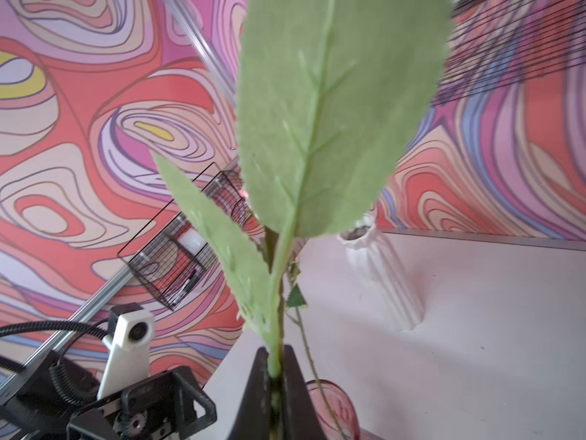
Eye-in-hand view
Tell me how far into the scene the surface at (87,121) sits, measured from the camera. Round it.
0.55 m
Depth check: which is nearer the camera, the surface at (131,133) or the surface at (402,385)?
the surface at (402,385)
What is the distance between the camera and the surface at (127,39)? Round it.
0.60 m
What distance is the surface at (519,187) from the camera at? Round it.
0.50 m
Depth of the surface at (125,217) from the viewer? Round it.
0.61 m
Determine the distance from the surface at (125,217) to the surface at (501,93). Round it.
0.82 m
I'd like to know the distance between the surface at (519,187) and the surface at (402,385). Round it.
0.41 m
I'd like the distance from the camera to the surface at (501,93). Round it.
0.43 m
